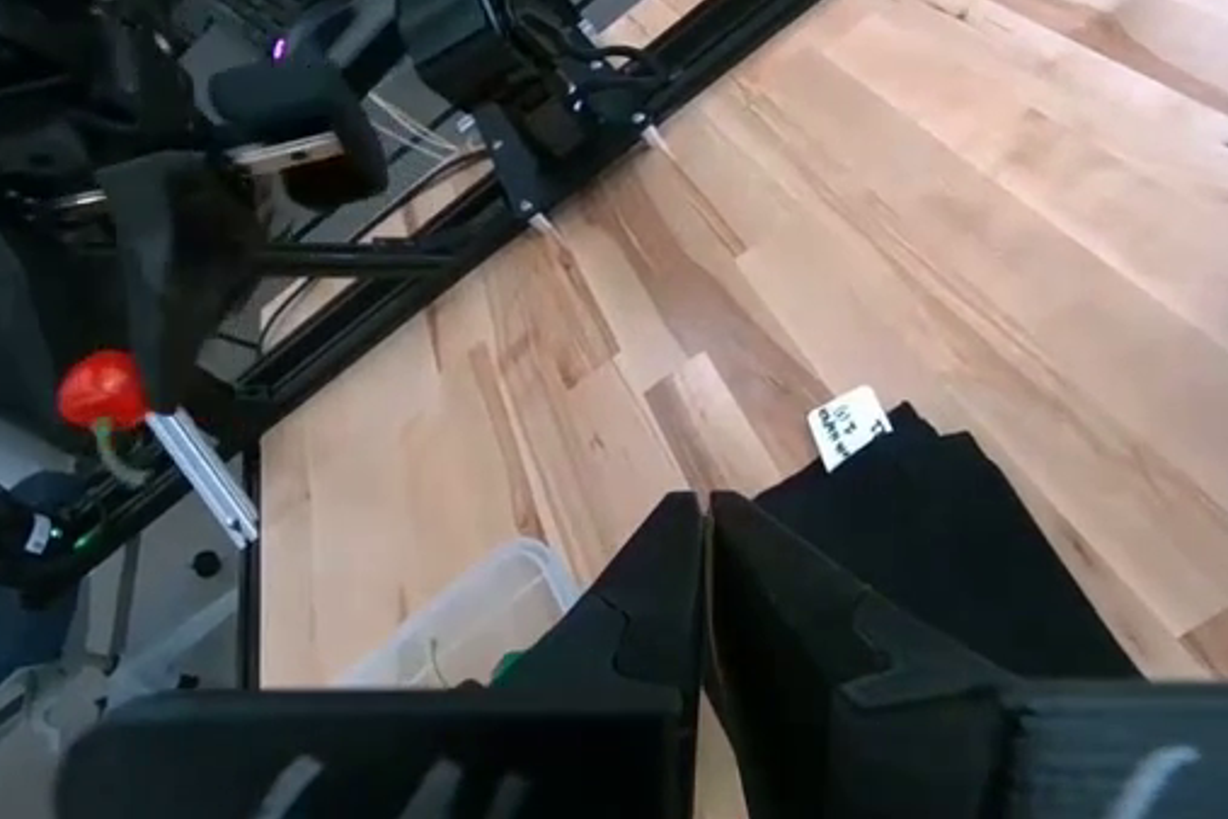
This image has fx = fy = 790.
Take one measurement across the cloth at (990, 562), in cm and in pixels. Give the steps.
Physical size ≈ 13.4 cm
Endpoints: (850, 461), (1135, 667)
Size in pixels = √((1135 − 850)² + (667 − 461)²) = 352 px
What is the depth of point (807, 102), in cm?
53.1
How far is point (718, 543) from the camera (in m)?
0.089
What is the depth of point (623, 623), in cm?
6.7
